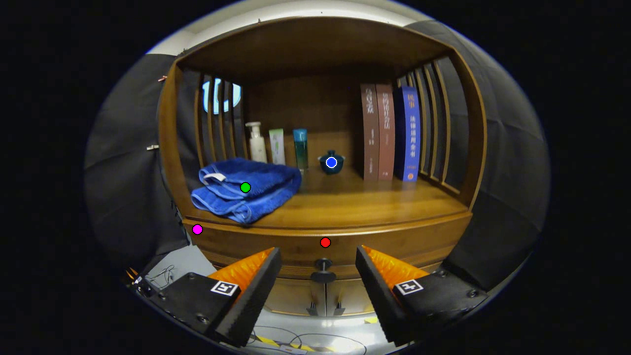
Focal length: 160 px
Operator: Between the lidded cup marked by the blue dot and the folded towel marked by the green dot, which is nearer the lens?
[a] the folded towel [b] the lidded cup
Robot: a
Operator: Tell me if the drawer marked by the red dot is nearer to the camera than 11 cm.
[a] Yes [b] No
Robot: b
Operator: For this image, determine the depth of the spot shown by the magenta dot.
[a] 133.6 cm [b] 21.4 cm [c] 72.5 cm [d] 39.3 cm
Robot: b
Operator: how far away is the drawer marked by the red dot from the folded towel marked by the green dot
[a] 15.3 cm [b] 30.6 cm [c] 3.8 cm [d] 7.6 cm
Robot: a
